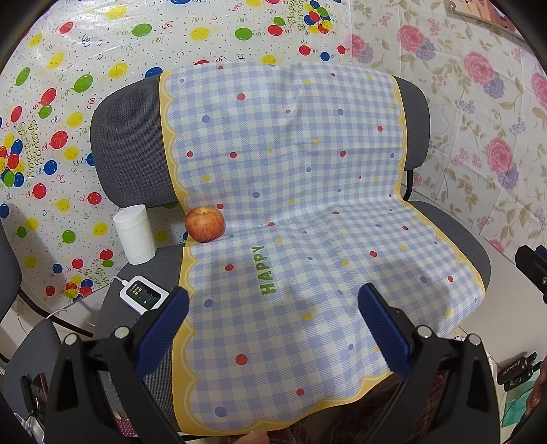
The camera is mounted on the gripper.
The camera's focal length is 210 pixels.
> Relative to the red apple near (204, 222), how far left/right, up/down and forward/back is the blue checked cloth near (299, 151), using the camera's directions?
right: 18.9 cm, up: 15.1 cm, forward: 2.5 cm
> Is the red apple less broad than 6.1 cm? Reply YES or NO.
NO
